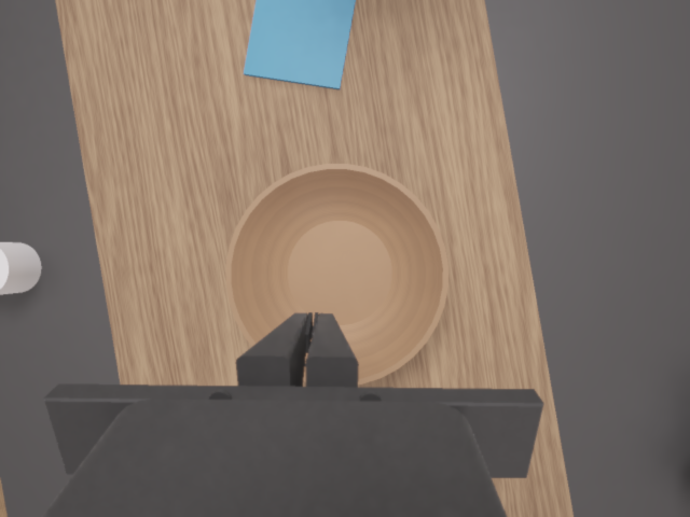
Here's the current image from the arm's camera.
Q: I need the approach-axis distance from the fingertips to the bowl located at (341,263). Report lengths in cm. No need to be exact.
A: approximately 10 cm
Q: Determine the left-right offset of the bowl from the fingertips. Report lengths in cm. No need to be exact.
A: 1 cm right
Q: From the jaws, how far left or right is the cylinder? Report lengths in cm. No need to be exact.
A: 19 cm left
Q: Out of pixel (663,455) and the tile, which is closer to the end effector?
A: the tile
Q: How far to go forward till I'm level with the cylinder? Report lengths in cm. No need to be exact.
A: approximately 10 cm
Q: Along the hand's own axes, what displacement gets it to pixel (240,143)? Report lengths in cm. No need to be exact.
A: 5 cm left, 6 cm up, 13 cm forward
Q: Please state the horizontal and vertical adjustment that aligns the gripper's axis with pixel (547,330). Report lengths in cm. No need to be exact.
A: 14 cm right, 5 cm down
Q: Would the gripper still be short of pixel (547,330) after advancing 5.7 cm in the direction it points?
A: yes
